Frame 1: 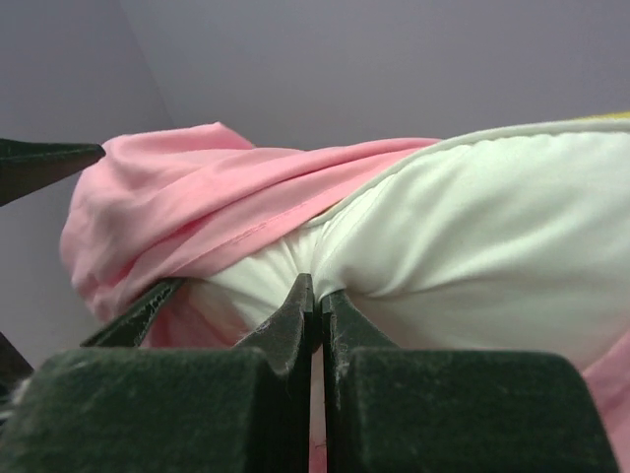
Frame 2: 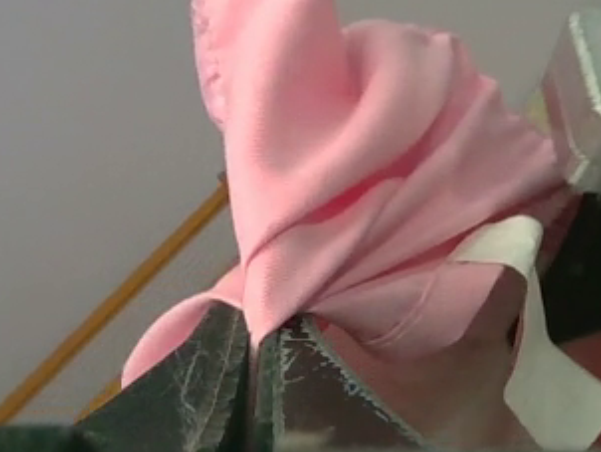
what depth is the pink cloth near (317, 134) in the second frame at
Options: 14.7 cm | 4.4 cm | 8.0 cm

14.7 cm

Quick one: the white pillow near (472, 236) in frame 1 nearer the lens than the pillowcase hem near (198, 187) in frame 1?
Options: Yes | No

Yes

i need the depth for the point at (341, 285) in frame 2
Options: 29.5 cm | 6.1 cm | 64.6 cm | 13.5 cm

13.5 cm

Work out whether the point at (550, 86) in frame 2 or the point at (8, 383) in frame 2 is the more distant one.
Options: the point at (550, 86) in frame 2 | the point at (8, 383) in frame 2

the point at (8, 383) in frame 2

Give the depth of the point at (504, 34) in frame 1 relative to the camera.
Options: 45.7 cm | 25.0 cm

45.7 cm

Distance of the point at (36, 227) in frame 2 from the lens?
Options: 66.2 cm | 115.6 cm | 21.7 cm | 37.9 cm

66.2 cm

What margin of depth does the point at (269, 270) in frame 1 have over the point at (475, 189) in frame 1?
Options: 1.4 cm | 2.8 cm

2.8 cm

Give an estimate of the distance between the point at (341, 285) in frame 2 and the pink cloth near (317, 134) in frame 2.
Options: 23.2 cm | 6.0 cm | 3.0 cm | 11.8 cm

3.0 cm

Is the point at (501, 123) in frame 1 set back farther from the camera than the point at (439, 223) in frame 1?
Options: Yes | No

Yes

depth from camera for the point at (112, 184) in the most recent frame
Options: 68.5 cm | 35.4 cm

68.5 cm

